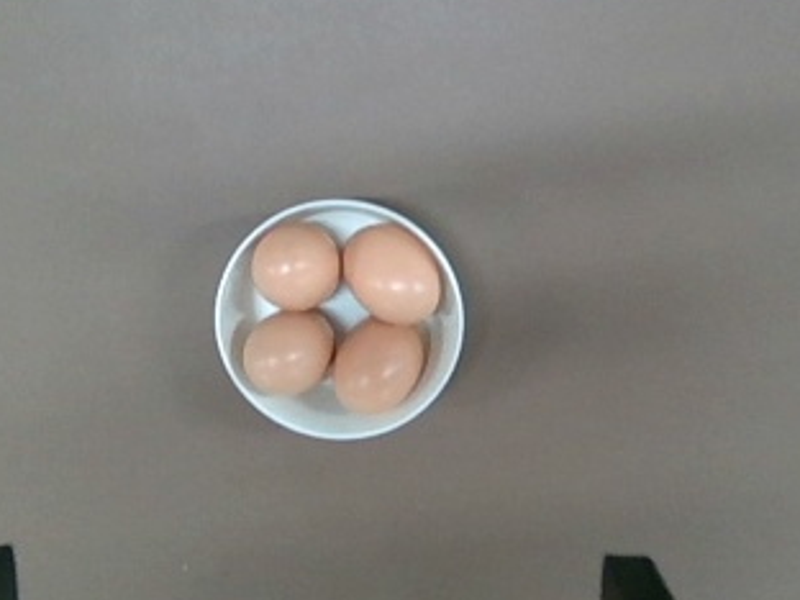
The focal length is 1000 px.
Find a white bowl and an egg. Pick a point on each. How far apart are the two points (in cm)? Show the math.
White bowl: at (311, 414), depth ≈ 49.1 cm
Egg: at (391, 273), depth ≈ 47.0 cm
Difference in the image plane ≈ 8.1 cm
Depth difference = 49.1 − 47.0 = 2.1 cm
Distance = √(difference in the image plane² + depth difference²) = √(8.1² + 2.1²) = 8.4 cm
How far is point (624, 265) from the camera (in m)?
0.513
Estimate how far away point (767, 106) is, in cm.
49.6
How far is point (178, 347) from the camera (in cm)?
52.7
